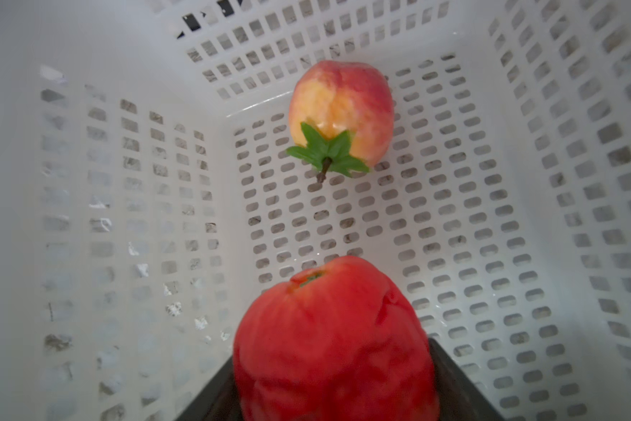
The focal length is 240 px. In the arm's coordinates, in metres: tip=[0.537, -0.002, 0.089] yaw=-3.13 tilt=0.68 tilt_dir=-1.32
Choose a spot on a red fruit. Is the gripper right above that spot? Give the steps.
Red fruit: at (336, 335)
Going straight down, the gripper lands at: (337, 351)
Gap right in the image ≈ 0.006 m
Gap up in the image ≈ 0.014 m
Image right, in the arm's axes = (cos(yaw), sin(yaw)) = (cos(-3.13), sin(-3.13)) = (-1.000, -0.012)
Image up, in the arm's axes = (-sin(yaw), cos(yaw)) = (0.012, -1.000)
Move = gap right × image right + gap up × image up = 0.006 × (-1.000, -0.012) + 0.014 × (0.012, -1.000) = (-0.006, -0.014) m
Goal = tip + move = (0.537, -0.002) + (-0.006, -0.014) = (0.531, -0.016) m
Length of the move = √((-0.006)² + (-0.014)²) = 0.015 m
Lined up (within 0.02 m)? 0.015 < 0.02, so yes
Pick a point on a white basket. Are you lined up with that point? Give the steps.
White basket: at (560, 187)
Going straight down, the gripper lands at: (337, 351)
Gap right in the image ≈ 0.114 m
Gap up in the image ≈ 0.069 m
Image right, in the arm's axes = (cos(yaw), sin(yaw)) = (cos(-3.13), sin(-3.13)) = (-1.000, -0.012)
Image up, in the arm's axes = (-sin(yaw), cos(yaw)) = (0.012, -1.000)
Move = gap right × image right + gap up × image up = 0.114 × (-1.000, -0.012) + 0.069 × (0.012, -1.000) = (-0.113, -0.070) m
Goal = tip + move = (0.537, -0.002) + (-0.113, -0.070) = (0.424, -0.072) m
Length of the move = √((-0.113)² + (-0.070)²) = 0.133 m
Lined up (within 0.02 m)? 0.133 ≥ 0.02, so no
